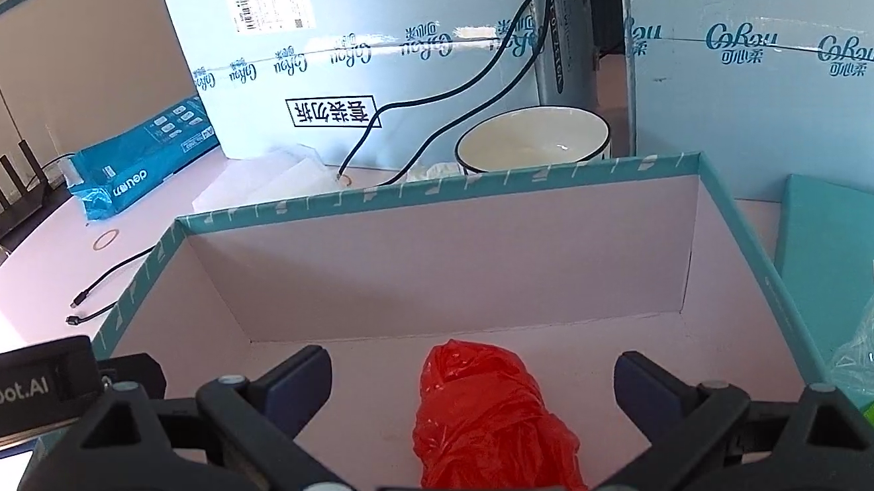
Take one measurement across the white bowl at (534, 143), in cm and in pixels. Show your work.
Real span ≈ 10.9 cm
Edge pixels: (456, 146), (609, 129)
Span in pixels = √((609 − 456)² + (146 − 129)²) = 154 px
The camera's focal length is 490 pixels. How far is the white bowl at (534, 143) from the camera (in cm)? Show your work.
Distance from the camera = focal length × real span / span in pixels = 490 × 10.9 / 154 = 34.7 cm
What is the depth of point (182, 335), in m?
0.256
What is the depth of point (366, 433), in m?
0.260
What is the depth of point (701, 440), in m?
0.067
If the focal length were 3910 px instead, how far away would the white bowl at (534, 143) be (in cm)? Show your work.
Distance from the camera = focal length × real span / span in pixels = 3910 × 10.9 / 154 = 276.7 cm
